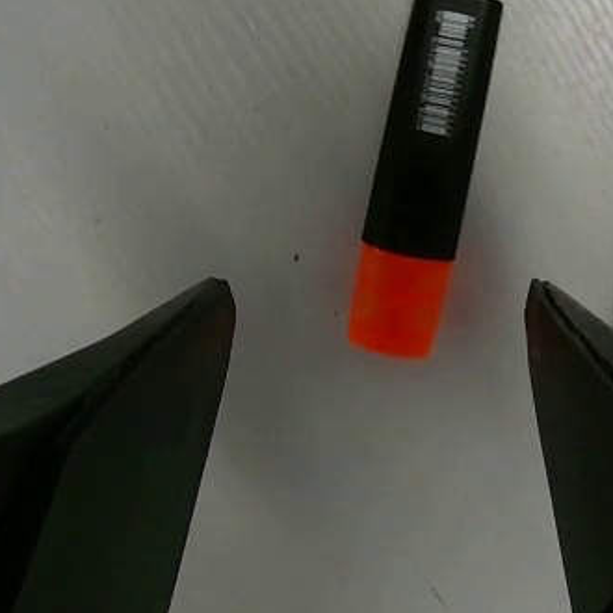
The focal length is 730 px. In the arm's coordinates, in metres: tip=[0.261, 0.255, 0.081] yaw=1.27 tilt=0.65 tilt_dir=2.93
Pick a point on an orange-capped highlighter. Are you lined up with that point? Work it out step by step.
Orange-capped highlighter: at (424, 158)
Where the gripper would land, going straight down: (400, 227)
Error right in the image ≈ 0.005 m
Error up in the image ≈ 0.019 m
Image right, in the arm's axes = (cos(yaw), sin(yaw)) = (cos(1.27), sin(1.27)) = (0.296, 0.955)
Image up, in the arm's axes = (-sin(yaw), cos(yaw)) = (-0.955, 0.296)
Move = error right × image right + error up × image up = 0.005 × (0.296, 0.955) + 0.019 × (-0.955, 0.296) = (-0.017, 0.010) m
New position = tip + move = (0.261, 0.255) + (-0.017, 0.010) = (0.244, 0.265) m
Distance to move = √((-0.017)² + 0.010²) = 0.01972 m
Lined up (within 0.02 m)? 0.01972 < 0.02, so yes
